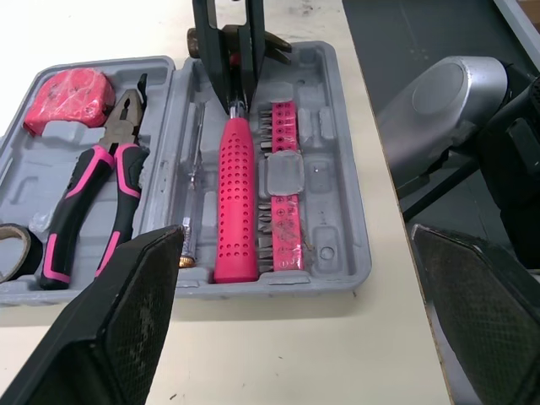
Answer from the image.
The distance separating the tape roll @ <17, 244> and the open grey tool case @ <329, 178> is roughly 201 mm.
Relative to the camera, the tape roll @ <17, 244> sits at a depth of 206 mm.
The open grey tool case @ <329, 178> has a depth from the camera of 211 mm.
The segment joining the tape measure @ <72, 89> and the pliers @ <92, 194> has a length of 103 mm.
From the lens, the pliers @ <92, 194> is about 218 mm away.
